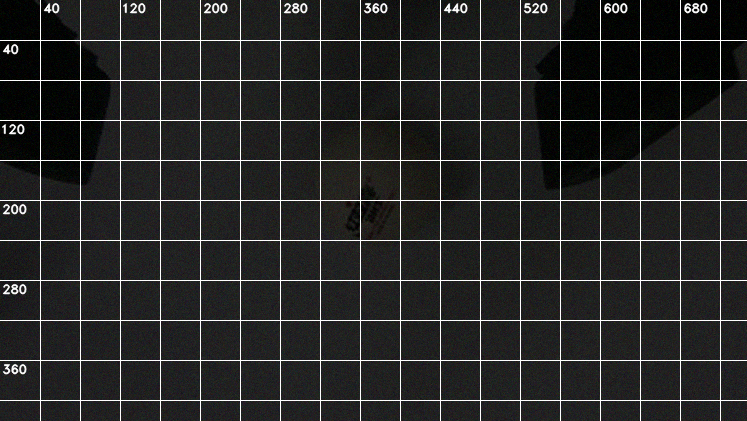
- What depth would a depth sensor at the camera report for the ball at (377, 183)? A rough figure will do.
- Around 5 inches.
